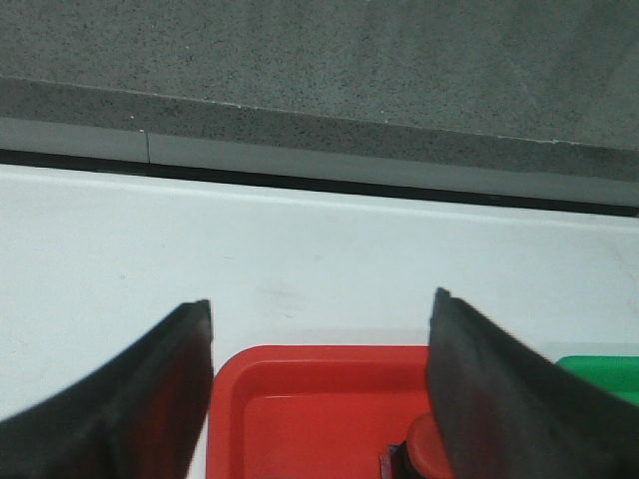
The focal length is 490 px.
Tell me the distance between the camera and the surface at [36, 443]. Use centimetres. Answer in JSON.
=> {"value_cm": 6.2}
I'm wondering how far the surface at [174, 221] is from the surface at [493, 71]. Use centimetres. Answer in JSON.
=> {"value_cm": 38.0}
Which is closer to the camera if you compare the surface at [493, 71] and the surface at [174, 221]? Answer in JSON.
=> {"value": "surface at [174, 221]"}
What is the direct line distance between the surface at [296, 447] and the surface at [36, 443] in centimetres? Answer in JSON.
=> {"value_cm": 29.9}
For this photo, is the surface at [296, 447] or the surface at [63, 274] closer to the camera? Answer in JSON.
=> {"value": "surface at [296, 447]"}
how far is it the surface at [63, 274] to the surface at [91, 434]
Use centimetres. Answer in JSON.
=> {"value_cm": 37.0}
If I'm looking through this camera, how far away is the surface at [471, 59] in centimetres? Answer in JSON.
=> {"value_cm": 55.8}
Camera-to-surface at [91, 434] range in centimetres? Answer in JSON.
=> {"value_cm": 6.5}
